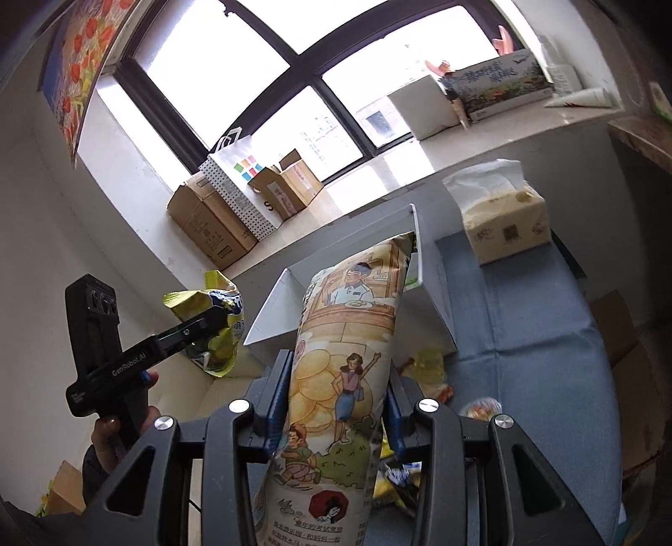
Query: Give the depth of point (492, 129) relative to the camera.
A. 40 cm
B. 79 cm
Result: A. 40 cm
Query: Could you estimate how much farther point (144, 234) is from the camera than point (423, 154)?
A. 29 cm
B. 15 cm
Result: A. 29 cm
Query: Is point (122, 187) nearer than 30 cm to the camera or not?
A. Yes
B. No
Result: B. No
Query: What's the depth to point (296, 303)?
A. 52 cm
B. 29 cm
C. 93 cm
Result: A. 52 cm
